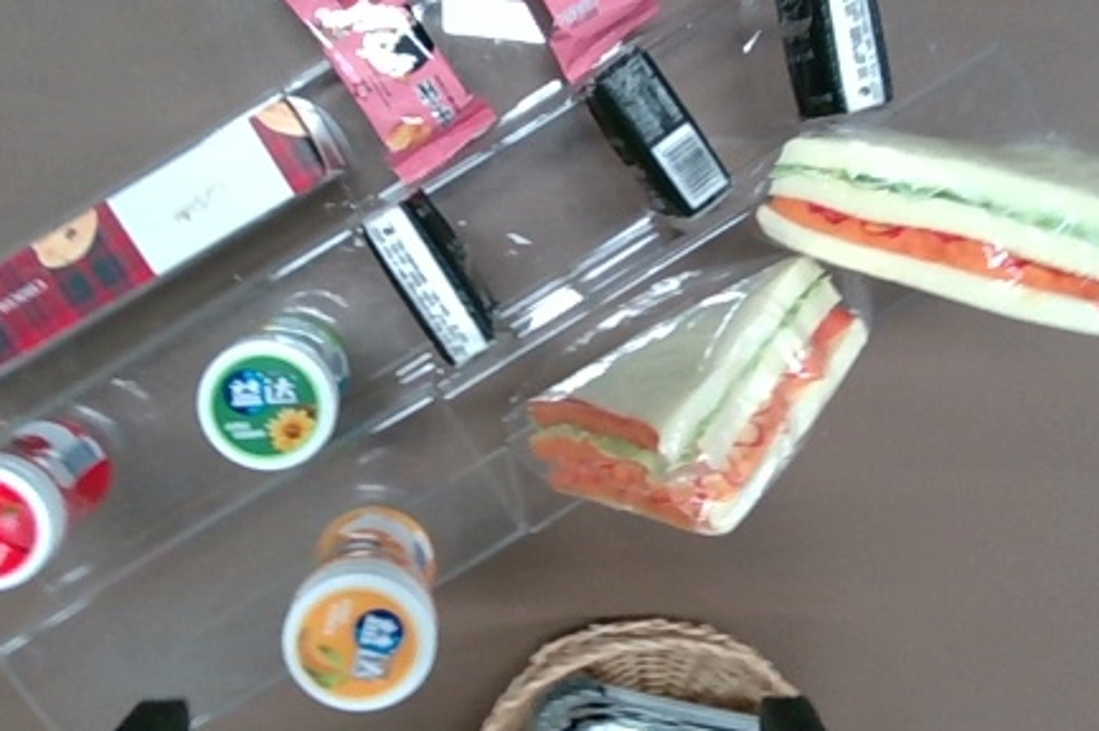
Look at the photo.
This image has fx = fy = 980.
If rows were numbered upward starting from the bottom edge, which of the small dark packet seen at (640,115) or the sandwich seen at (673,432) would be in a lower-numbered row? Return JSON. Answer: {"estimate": "the sandwich"}
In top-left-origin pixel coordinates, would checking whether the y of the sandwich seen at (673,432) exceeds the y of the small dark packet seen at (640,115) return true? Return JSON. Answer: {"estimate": "yes"}
